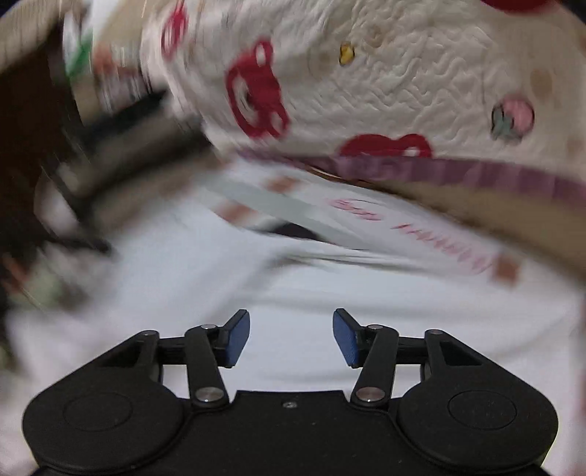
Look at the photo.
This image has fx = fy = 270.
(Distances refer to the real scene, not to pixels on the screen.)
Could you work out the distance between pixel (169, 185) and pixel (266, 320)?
Approx. 0.284 m
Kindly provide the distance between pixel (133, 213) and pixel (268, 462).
Approx. 0.405 m
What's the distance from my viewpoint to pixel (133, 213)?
Approx. 0.360 m
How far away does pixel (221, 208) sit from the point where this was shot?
Approx. 0.340 m
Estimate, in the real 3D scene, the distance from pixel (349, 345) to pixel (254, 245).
Approx. 0.208 m
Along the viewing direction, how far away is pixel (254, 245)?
Approx. 0.295 m
